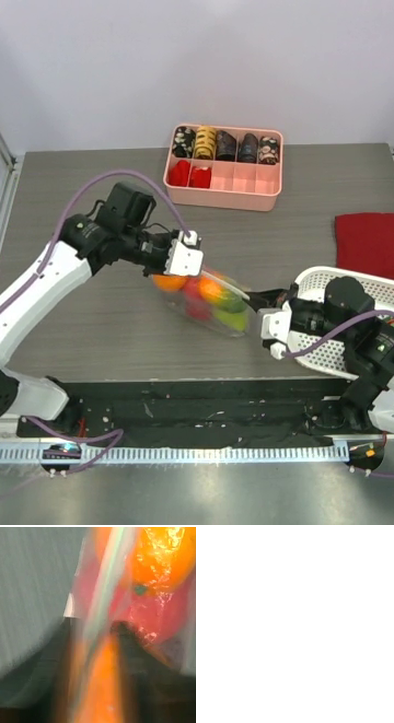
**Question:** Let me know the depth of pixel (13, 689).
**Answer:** 7.9cm

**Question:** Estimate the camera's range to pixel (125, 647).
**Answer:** 11.2cm

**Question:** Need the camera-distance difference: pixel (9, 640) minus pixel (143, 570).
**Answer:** 26.5cm

